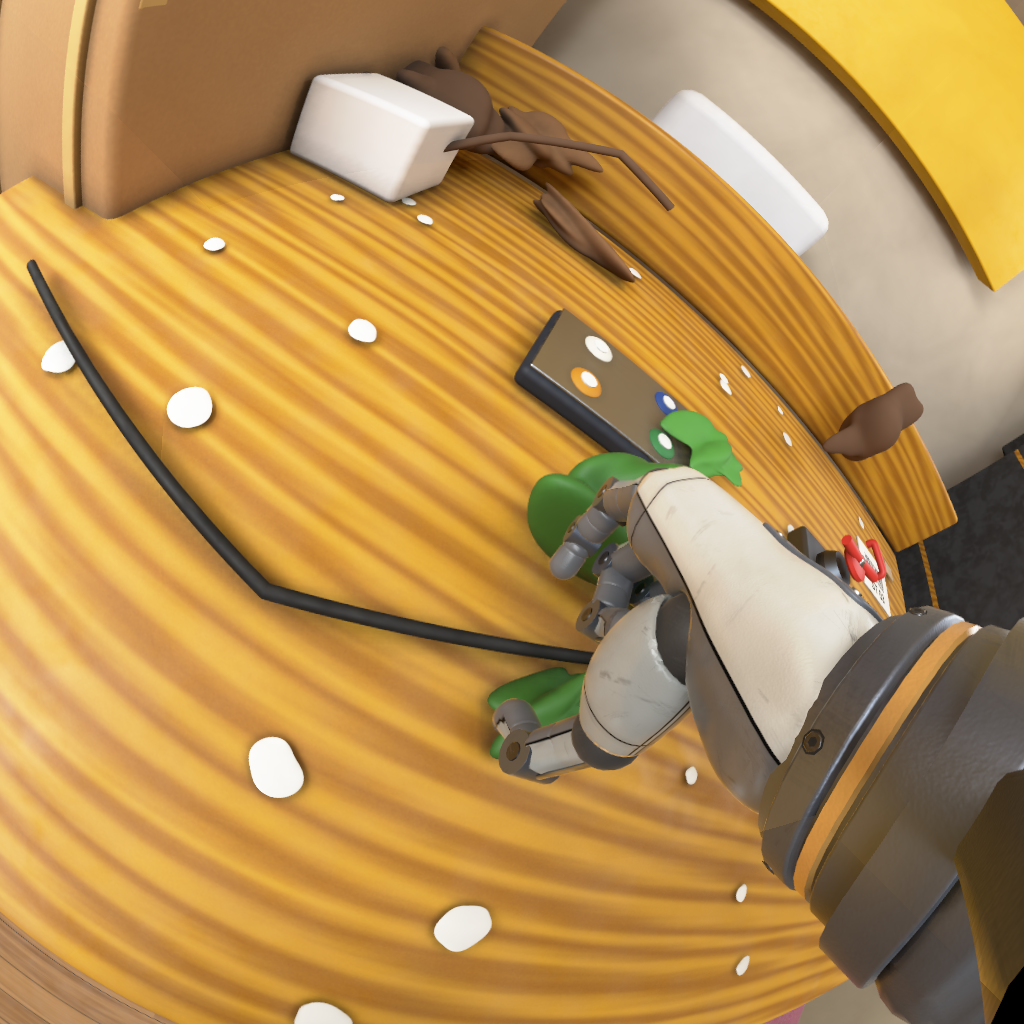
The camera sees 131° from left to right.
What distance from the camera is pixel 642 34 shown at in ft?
2.352

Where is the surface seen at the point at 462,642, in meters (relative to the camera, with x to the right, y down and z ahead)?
(-0.029, 0.076, 0.254)

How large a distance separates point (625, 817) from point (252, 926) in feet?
0.844

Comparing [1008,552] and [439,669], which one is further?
[1008,552]

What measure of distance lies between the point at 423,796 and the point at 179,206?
551 millimetres

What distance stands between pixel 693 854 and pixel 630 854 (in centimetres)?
7.8

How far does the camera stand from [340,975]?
0.138m

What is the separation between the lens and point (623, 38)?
2.442 feet

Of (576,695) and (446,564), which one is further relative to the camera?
(446,564)

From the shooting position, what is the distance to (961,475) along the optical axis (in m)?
1.304

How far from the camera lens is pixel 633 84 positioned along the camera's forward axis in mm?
859

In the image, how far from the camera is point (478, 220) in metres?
0.520

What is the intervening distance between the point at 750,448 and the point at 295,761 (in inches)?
27.27

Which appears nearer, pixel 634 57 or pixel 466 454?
pixel 466 454

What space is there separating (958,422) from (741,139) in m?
1.472

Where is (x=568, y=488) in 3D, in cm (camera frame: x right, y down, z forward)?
(3.0, -1.2, 23.6)

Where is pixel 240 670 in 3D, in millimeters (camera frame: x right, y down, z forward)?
(-144, 84, 198)

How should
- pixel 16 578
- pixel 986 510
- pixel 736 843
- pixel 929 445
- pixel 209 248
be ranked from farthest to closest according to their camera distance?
pixel 929 445 → pixel 986 510 → pixel 736 843 → pixel 209 248 → pixel 16 578

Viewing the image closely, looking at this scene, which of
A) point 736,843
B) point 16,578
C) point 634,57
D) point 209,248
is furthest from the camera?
point 634,57

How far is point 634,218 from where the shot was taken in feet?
2.282

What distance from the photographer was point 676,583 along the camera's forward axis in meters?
0.099

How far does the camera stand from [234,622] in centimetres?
20.7

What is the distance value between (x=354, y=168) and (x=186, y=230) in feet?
0.734
